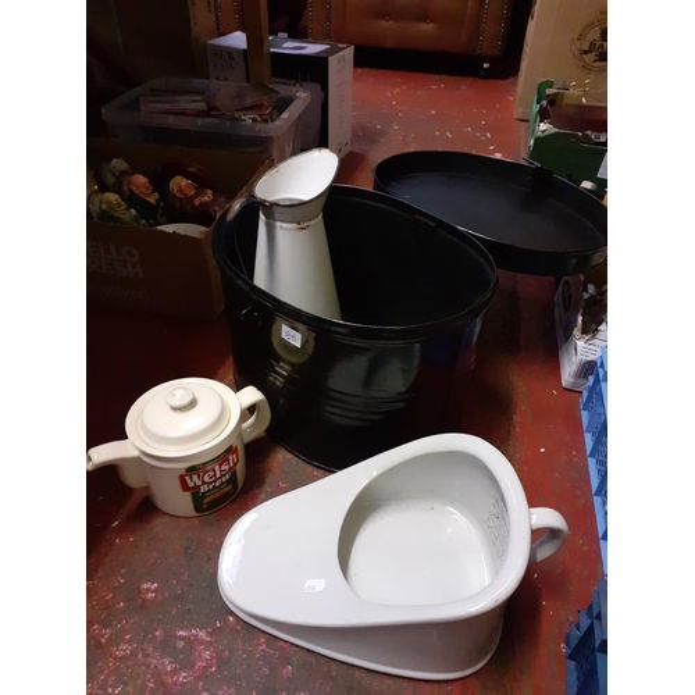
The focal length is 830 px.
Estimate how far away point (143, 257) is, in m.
1.564
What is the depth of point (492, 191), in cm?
169.4
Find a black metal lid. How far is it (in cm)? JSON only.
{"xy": [505, 207], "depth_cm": 164.6}
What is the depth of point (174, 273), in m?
1.576
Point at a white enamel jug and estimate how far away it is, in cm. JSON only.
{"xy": [295, 232], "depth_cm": 127.8}
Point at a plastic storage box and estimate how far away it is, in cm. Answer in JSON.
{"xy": [597, 445], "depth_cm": 137.4}
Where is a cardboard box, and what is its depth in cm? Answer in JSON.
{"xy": [161, 250], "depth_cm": 154.1}
